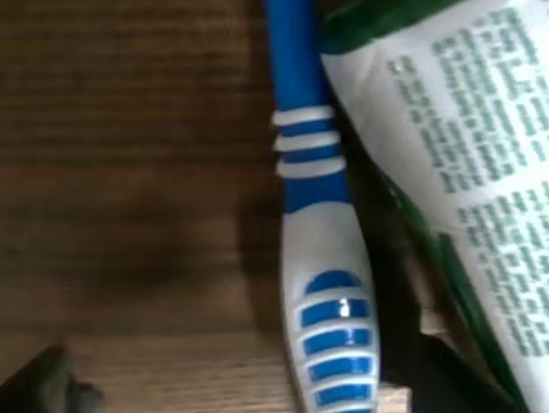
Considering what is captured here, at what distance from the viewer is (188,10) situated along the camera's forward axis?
82 millimetres

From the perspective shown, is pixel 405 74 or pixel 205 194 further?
pixel 205 194

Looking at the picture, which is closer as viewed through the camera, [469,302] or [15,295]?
[469,302]

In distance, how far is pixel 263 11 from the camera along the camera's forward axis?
83 mm

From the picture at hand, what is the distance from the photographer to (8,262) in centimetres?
9.1

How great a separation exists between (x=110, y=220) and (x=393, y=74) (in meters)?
0.050

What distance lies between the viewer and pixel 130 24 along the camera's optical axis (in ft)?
0.268

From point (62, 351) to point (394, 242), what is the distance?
0.054 m

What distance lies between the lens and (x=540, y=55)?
0.194 feet

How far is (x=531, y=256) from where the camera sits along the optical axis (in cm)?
6.6

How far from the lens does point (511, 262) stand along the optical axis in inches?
2.64

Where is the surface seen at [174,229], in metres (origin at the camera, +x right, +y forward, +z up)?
(-0.016, 0.092, -0.003)

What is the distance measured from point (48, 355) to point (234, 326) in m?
0.030

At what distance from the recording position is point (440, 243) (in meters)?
0.071

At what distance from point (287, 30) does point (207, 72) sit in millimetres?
13

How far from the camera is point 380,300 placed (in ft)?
0.329

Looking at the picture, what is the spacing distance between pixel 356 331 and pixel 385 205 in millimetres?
20

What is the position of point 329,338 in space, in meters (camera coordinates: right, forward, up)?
(0.008, 0.089, -0.019)

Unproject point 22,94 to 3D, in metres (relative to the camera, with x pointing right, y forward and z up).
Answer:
(-0.037, 0.083, 0.016)
